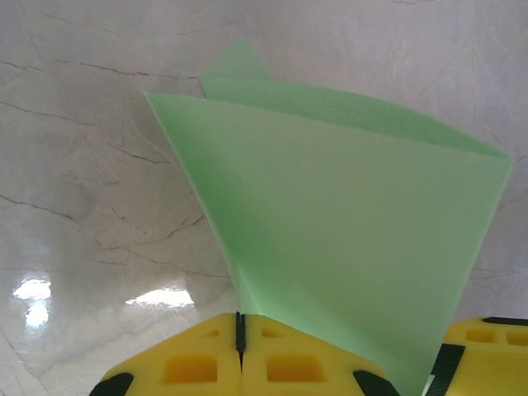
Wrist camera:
Question: Say how far the tool tip is from the paper plane at pixel (341, 237). Give it in cm. Format: JSON
Answer: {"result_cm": 5.5}

